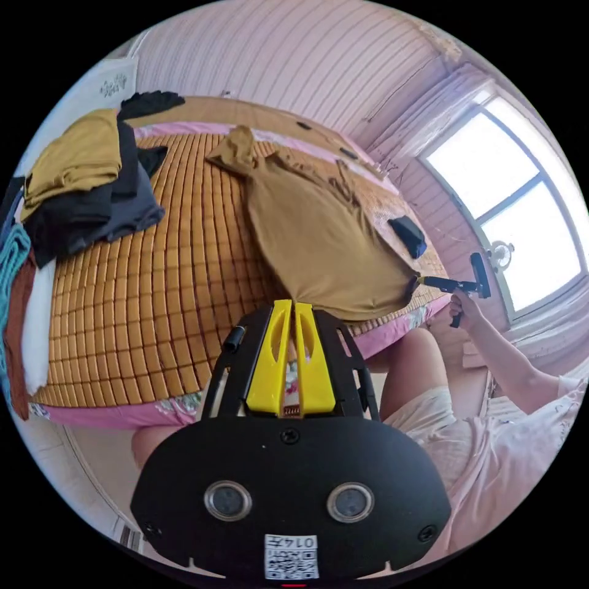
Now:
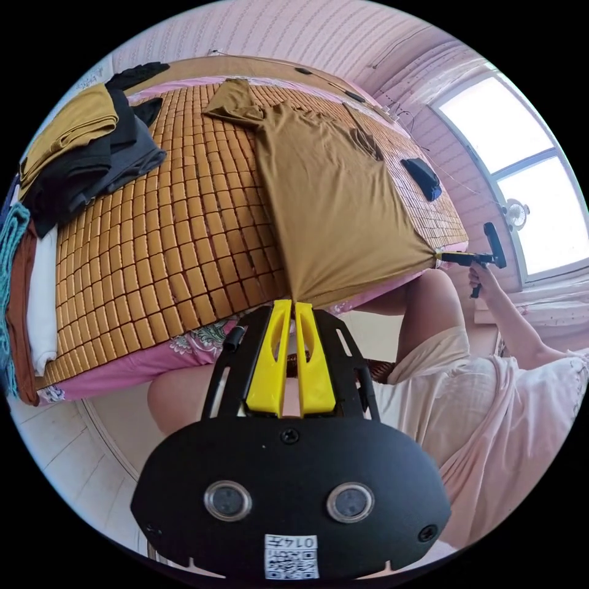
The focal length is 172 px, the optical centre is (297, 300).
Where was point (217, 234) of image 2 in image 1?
[206, 308]
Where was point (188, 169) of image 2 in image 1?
[183, 233]
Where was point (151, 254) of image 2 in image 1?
[142, 318]
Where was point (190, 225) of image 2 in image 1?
[180, 295]
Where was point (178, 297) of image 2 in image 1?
[165, 364]
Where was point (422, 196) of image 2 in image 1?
[407, 254]
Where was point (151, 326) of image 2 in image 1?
[138, 386]
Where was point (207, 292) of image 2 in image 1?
[192, 364]
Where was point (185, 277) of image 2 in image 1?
[173, 346]
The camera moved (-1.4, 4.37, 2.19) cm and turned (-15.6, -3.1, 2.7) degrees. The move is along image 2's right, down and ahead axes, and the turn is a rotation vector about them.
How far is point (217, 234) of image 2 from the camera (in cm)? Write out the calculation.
Match in image 1: (206, 308)
Lens distortion: too large to triangulate
Depth by eye ~ 21.1 cm
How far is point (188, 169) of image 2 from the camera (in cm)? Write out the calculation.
Match in image 1: (183, 233)
Lens distortion: too large to triangulate
Depth by eye ~ 19.9 cm
